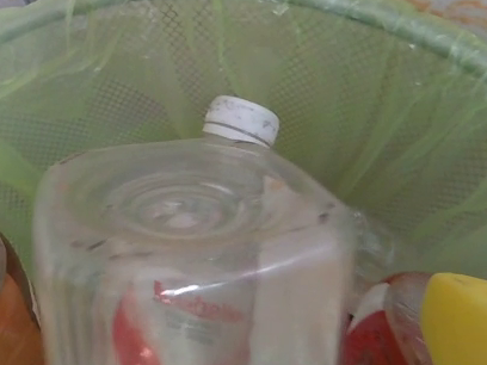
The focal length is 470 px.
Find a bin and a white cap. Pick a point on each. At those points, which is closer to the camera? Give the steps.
Bin: pixel (339, 4), depth ≈ 15.5 cm
White cap: pixel (240, 121), depth ≈ 19.2 cm
Comparison: 15.5 < 19.2
Closer: bin
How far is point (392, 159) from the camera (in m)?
0.182
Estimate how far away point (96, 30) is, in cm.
17.6
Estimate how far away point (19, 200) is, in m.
0.210
